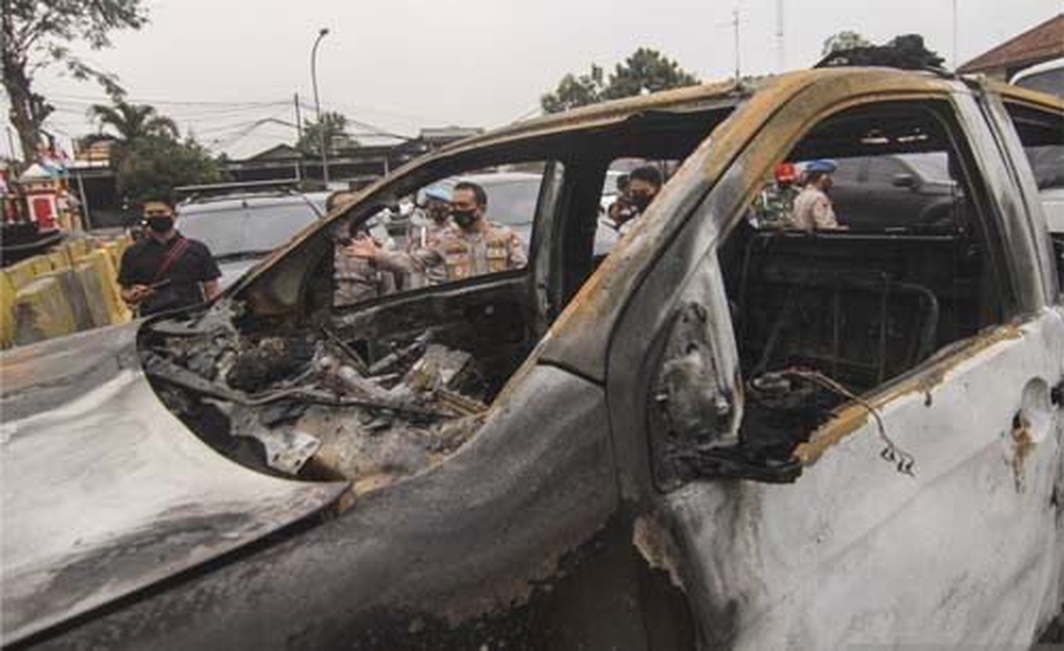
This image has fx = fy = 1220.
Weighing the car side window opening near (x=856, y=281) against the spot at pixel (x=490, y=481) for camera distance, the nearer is the spot at pixel (x=490, y=481).
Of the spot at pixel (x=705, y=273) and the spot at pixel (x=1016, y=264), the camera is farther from the spot at pixel (x=1016, y=264).
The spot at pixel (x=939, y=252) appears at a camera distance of 224 centimeters.
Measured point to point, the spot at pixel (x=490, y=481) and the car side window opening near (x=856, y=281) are 117 centimeters apart.
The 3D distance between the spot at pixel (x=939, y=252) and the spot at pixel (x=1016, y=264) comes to 42 centimeters.
